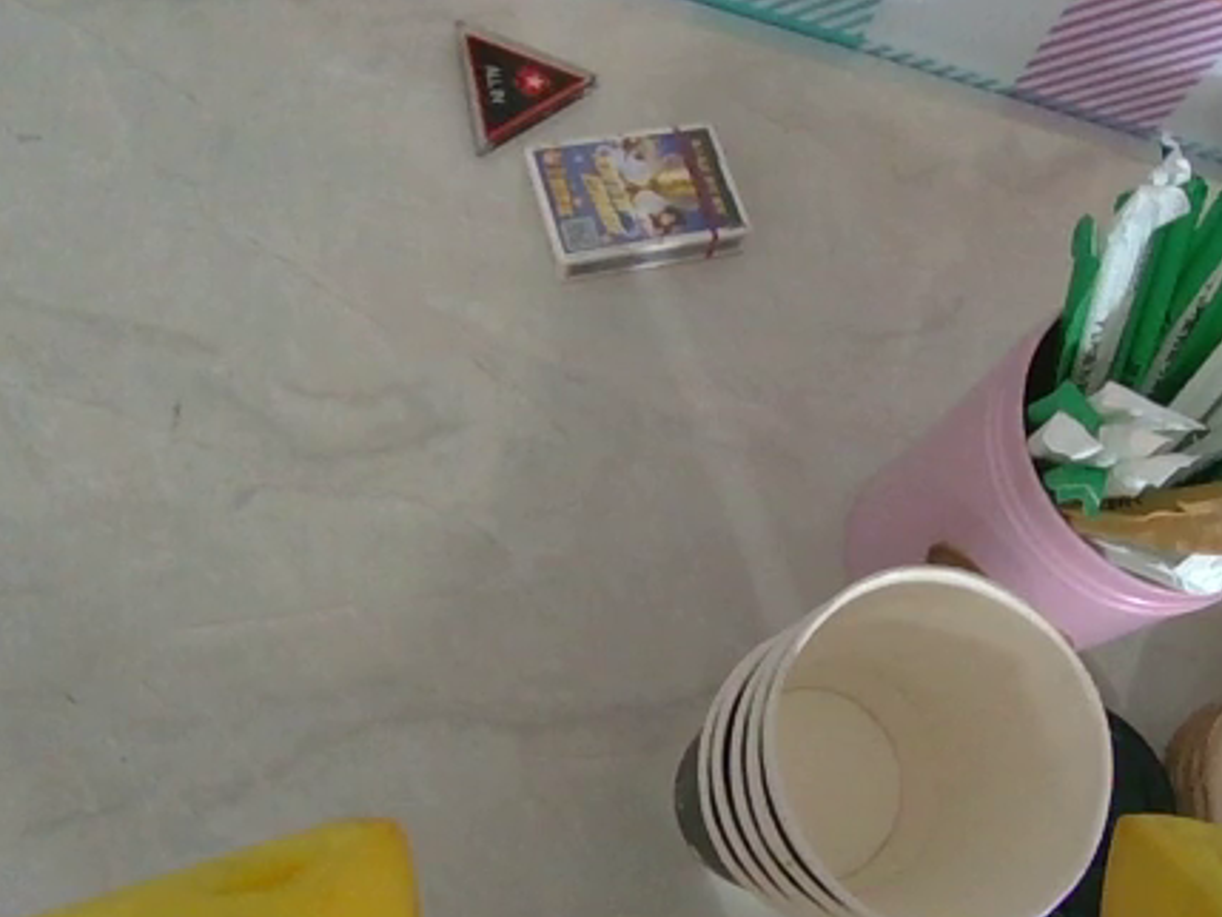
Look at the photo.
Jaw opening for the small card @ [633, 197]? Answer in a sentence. The width of the small card @ [633, 197] is 85mm.
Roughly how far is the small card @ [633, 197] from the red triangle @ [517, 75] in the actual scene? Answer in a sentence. The small card @ [633, 197] and the red triangle @ [517, 75] are 85mm apart.
